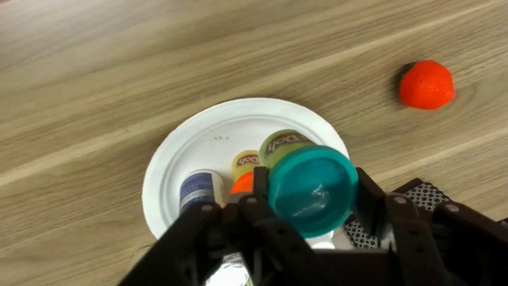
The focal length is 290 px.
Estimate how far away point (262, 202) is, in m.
0.12
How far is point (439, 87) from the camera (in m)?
0.26
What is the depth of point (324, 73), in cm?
27.7
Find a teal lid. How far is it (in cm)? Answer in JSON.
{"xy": [313, 194], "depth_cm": 15.9}
